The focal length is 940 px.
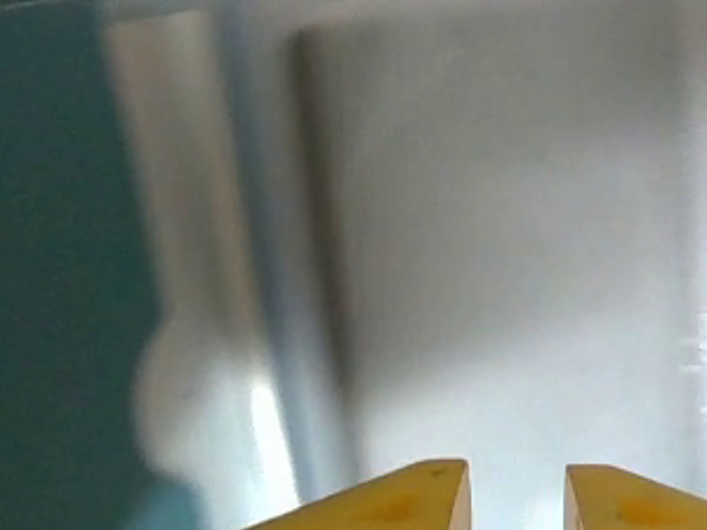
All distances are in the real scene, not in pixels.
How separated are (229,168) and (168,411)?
0.03 m

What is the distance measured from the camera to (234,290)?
12.8 centimetres

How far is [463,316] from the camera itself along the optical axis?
13.7 cm

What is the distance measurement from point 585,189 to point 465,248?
20 millimetres

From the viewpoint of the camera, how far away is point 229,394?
131mm

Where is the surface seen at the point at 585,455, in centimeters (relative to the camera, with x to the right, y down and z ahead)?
(3.7, 3.1, 14.9)

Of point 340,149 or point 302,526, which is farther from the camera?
point 340,149

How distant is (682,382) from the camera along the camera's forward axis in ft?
0.49

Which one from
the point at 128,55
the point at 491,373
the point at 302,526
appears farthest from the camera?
the point at 491,373

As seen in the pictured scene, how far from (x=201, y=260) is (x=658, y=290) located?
0.07 m

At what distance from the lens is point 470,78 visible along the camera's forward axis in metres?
0.13

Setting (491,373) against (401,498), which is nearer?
(401,498)

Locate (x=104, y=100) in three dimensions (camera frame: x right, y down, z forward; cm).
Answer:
(-2.9, -2.0, 11.5)

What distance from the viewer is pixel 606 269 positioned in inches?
5.52

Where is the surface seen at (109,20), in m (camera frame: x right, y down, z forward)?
(-0.030, -0.030, 0.117)

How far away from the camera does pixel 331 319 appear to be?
0.13 m

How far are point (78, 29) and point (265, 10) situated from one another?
0.02 m

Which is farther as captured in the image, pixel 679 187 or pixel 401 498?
pixel 679 187

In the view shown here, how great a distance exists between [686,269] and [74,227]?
0.09 m

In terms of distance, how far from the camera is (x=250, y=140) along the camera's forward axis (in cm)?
12.5

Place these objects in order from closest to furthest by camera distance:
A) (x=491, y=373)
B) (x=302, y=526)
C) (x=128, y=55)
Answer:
(x=302, y=526) → (x=128, y=55) → (x=491, y=373)

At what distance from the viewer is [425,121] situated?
5.07 inches

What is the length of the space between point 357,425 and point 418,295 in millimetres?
21
